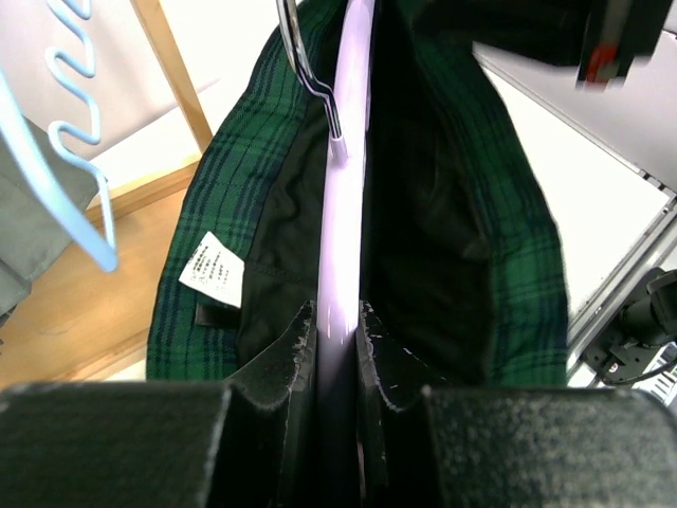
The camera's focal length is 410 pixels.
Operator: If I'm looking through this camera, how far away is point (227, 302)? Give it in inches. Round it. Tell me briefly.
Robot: Point (227, 302) is at a depth of 8in.
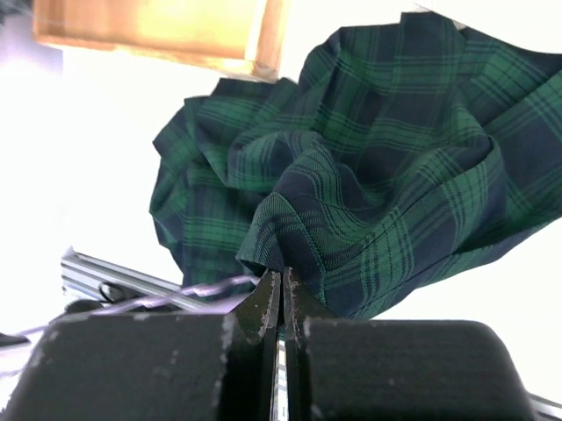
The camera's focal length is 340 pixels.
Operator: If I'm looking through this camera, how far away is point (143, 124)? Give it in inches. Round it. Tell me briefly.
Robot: Point (143, 124) is at a depth of 24in.
